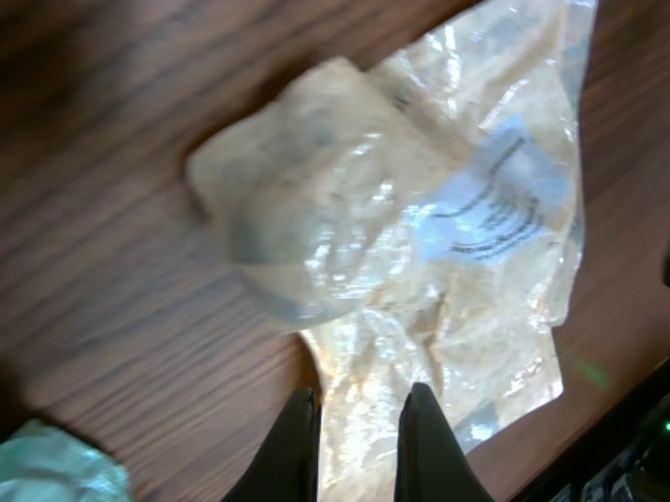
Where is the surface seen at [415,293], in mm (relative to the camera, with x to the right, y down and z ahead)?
(26, 14, 149)

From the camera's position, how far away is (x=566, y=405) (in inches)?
13.60

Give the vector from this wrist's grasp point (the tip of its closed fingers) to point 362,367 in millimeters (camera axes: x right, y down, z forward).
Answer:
(11, 8, 70)

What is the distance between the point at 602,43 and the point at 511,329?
117 mm

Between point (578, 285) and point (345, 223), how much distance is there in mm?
207

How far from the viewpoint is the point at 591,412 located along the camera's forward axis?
15.12 inches

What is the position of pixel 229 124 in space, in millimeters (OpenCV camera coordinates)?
(-27, -32, 116)

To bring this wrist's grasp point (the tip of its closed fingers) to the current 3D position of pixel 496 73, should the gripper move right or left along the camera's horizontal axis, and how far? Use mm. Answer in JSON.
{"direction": "right", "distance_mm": 50}

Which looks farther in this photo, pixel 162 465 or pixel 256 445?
pixel 256 445

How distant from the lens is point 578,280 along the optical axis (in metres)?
0.257

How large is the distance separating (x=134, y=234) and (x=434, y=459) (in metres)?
0.092

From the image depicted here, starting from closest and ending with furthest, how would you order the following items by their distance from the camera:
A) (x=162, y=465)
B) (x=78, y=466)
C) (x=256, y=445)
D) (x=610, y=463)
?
1. (x=78, y=466)
2. (x=162, y=465)
3. (x=256, y=445)
4. (x=610, y=463)

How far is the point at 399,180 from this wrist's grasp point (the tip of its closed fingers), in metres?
0.055

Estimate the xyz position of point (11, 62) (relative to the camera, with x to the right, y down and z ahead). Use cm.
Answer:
(-6.4, -3.7, 8.8)

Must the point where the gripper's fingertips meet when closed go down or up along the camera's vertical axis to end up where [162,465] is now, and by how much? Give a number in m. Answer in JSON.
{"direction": "down", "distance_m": 0.042}

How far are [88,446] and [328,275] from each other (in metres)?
0.095

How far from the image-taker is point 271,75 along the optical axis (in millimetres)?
116

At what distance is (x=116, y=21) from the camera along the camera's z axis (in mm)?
94

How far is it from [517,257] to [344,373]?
0.236 feet

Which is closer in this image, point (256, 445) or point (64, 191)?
point (64, 191)

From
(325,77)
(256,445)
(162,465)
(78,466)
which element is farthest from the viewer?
(256,445)

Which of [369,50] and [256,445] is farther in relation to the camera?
[256,445]

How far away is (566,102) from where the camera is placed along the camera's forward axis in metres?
0.149

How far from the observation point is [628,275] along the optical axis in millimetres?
292

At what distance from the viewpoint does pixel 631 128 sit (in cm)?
21.3

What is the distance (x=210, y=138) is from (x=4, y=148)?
1.72 inches

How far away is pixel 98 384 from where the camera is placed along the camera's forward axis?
0.431ft
